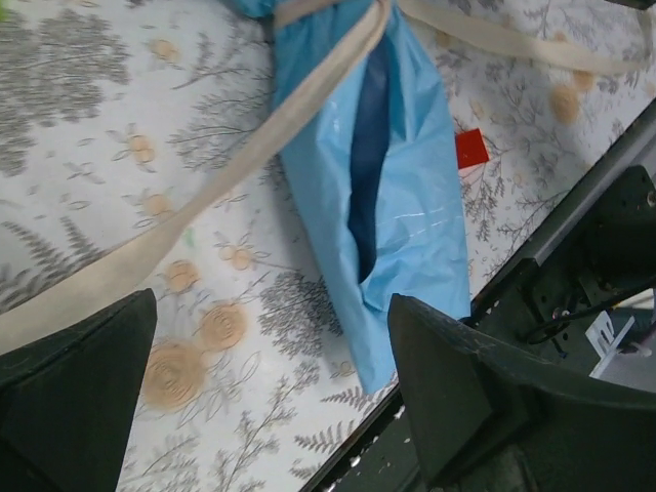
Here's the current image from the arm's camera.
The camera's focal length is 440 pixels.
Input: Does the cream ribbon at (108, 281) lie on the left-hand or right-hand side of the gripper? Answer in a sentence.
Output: With the gripper as reference, the cream ribbon at (108, 281) sits to the left.
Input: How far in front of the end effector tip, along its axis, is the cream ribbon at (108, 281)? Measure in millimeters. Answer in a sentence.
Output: Only counting the approach direction, the cream ribbon at (108, 281) is forward of the fingertip plane by 62 mm.
